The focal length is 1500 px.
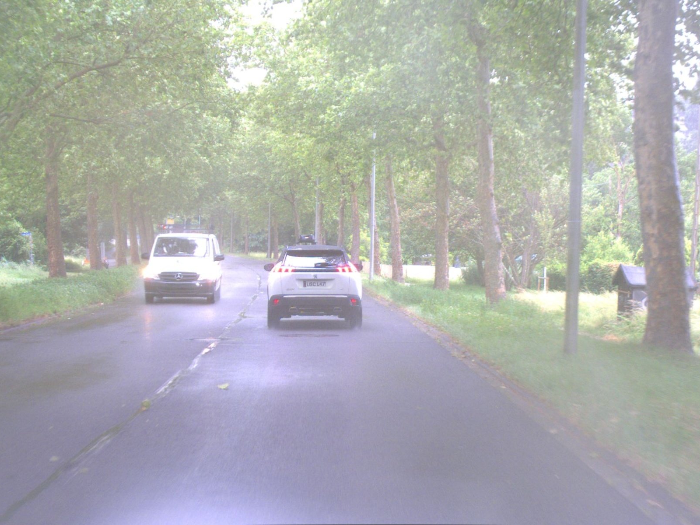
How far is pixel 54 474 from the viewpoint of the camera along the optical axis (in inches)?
396

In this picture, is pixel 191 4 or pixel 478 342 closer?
pixel 478 342

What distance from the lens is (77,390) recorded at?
15801mm

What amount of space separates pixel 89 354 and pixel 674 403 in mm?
10102

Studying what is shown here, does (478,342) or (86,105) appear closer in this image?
(478,342)

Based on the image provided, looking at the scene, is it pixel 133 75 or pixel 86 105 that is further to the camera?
pixel 86 105

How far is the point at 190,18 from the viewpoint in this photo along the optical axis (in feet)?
130

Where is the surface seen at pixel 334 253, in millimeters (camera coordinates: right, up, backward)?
(-281, 171, -27088)

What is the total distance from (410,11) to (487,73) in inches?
158

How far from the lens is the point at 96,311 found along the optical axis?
34315mm

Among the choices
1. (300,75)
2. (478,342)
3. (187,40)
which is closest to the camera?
(478,342)

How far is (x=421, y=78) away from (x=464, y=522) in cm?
3250

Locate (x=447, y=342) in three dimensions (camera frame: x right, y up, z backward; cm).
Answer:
(158, -128, -2416)

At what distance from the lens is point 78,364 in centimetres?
1895

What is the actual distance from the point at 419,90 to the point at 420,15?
2.80 metres

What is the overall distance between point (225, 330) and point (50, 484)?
681 inches

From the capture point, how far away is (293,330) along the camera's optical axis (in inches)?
1056

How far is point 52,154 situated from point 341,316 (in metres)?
34.4

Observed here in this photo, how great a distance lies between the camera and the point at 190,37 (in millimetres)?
39814

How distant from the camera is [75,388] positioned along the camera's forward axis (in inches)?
618

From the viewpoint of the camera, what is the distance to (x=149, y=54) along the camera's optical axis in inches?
1547

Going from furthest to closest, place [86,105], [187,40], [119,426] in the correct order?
[86,105] → [187,40] → [119,426]

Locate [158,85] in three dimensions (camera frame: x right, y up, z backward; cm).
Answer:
(-611, 560, -4793)
